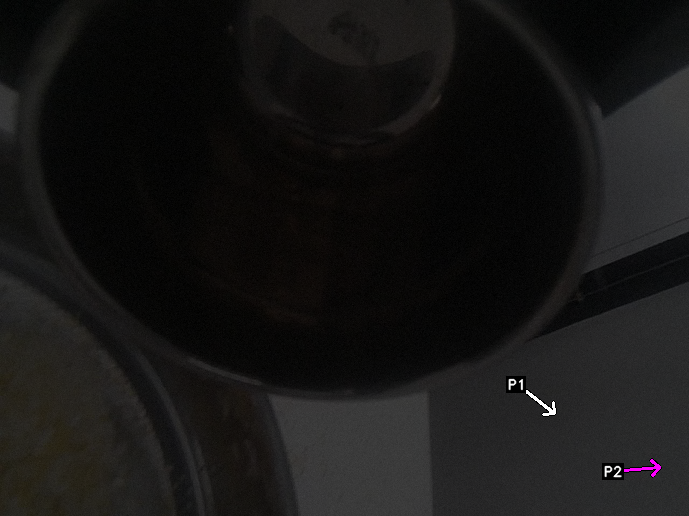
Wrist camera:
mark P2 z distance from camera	59.0 cm
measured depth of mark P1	68.2 cm
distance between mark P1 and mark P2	12.6 cm
